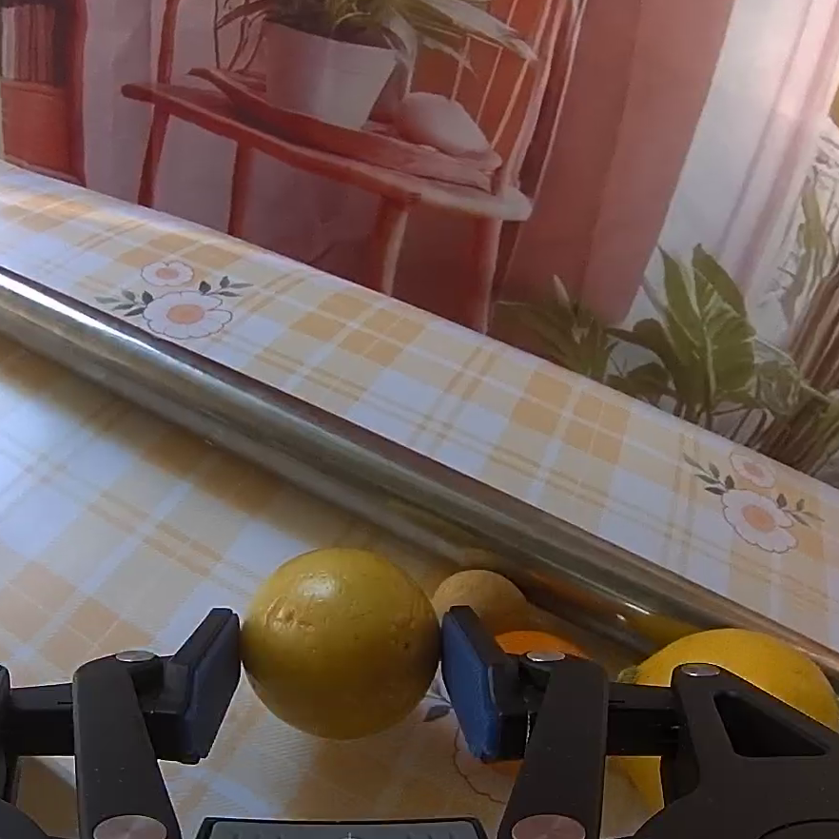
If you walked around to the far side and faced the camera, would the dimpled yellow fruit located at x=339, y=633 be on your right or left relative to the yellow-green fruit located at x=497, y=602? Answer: right
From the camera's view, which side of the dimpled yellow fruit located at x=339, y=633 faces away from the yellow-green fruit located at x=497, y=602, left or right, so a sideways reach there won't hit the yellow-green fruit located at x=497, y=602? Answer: left
